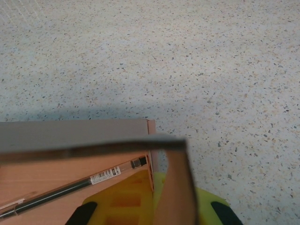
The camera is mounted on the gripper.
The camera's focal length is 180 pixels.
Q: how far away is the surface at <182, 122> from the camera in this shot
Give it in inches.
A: 7.8
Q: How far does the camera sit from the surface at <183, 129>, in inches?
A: 7.6
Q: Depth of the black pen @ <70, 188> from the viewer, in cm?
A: 17.3
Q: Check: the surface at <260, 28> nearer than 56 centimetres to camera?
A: Yes.
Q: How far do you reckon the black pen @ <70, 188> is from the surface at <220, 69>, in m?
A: 0.218
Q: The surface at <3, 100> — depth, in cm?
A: 23.6
